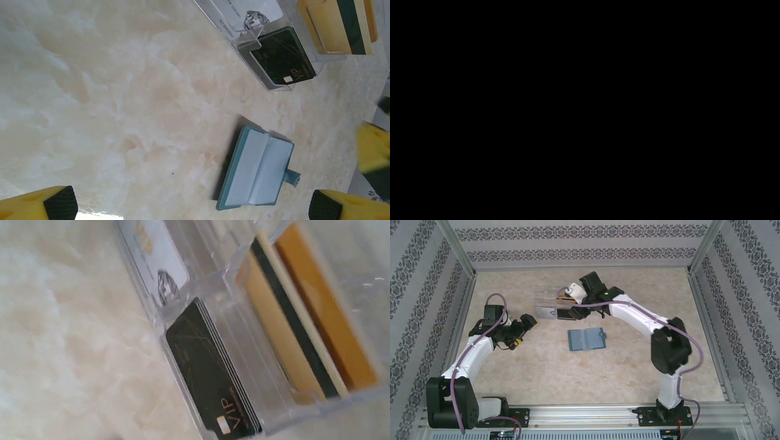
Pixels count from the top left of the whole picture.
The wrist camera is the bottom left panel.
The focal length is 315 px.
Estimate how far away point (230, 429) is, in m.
0.18
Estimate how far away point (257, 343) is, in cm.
23.9
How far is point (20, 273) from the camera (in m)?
0.23
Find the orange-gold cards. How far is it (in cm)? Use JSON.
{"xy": [331, 313], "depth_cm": 14.0}
